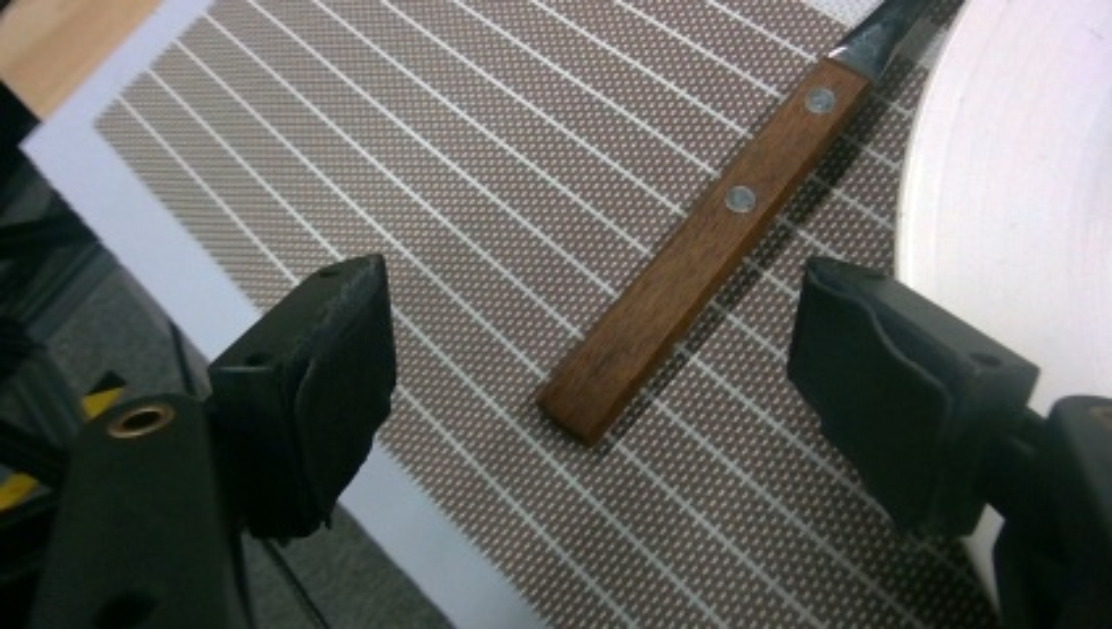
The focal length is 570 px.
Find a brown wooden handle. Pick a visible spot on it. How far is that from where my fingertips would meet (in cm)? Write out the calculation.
Where the fingertips would meet: pixel (606, 324), depth ≈ 11.2 cm
Brown wooden handle: pixel (596, 381), depth ≈ 12.2 cm
Ahead = object depth - fingertip depth = 12.2 - 11.2 = 1.0 cm
Right of the fingertips ≈ -0.1 cm
Down from the fingertips ≈ 1.2 cm
Straight-line distance = √(ahead² + right² + down²) = √(1.0² + (-0.1)² + 1.2²) = 1.6 cm
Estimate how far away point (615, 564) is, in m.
0.119
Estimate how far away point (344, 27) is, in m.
0.169
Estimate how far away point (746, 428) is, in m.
0.121
